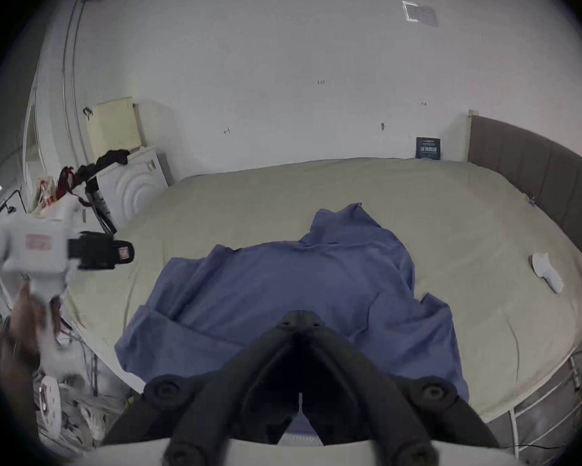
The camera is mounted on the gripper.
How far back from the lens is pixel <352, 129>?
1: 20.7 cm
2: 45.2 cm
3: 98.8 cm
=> 3
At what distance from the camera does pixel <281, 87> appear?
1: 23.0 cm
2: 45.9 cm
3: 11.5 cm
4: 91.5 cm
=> 4
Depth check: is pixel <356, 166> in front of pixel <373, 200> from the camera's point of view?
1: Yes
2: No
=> 2
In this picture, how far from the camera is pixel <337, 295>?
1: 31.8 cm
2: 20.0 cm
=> 1
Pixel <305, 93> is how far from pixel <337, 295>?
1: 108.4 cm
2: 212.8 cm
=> 1
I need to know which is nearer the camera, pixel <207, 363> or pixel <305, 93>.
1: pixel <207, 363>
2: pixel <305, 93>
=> 1
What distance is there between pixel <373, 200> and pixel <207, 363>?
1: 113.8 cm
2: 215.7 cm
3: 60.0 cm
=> 3
